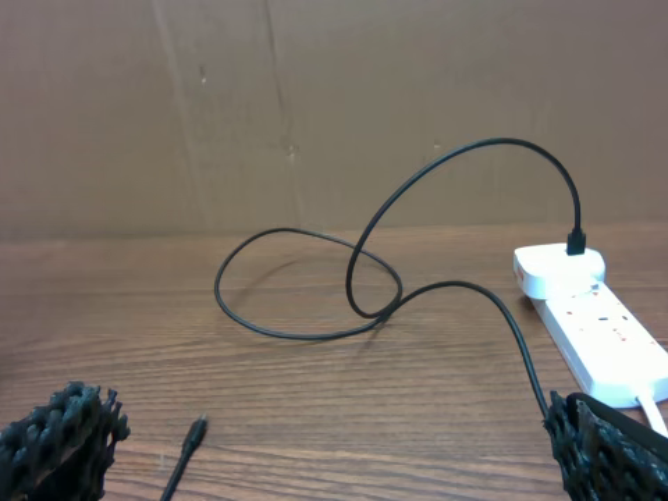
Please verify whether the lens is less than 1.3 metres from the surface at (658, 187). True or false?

True.

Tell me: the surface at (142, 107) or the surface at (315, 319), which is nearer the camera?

surface at (315, 319)

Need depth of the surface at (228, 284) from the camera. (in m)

0.530

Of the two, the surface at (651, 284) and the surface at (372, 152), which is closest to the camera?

surface at (651, 284)

